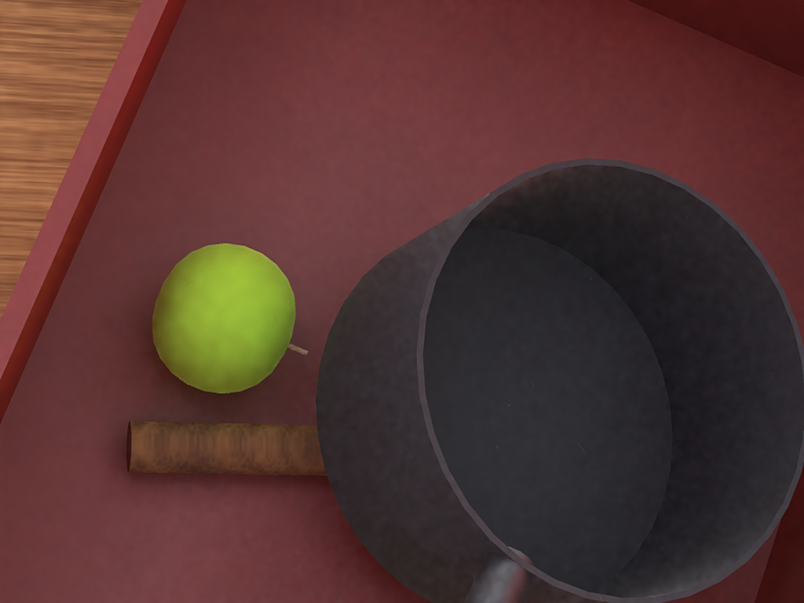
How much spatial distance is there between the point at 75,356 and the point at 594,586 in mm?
275

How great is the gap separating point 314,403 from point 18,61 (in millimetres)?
228

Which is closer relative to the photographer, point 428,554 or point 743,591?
point 428,554

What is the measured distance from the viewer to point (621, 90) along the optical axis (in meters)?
1.300

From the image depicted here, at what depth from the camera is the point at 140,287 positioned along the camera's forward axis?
1.217 m

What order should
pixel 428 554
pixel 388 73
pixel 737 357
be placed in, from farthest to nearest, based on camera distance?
1. pixel 388 73
2. pixel 737 357
3. pixel 428 554

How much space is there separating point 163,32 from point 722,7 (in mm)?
306

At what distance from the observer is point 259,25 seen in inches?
49.93

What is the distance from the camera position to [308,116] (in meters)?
1.260

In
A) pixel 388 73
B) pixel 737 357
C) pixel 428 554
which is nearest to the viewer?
pixel 428 554

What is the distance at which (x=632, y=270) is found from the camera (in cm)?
120.4

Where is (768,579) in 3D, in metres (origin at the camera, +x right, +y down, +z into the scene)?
(0.183, 0.139, 1.231)

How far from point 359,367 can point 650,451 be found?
0.186 metres

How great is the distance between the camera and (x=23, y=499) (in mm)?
1177

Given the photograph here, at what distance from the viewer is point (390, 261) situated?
114.1 centimetres

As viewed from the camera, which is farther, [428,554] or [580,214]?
[580,214]

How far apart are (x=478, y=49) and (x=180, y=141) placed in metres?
0.167

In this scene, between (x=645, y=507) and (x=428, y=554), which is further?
(x=645, y=507)

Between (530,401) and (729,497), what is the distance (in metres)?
0.107

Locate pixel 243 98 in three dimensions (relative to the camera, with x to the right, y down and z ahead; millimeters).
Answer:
(-81, -103, 1256)

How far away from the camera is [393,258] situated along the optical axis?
113.9cm

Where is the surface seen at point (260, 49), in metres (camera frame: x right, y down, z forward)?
(-0.073, -0.129, 1.265)

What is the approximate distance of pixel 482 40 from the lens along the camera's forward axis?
1292 millimetres
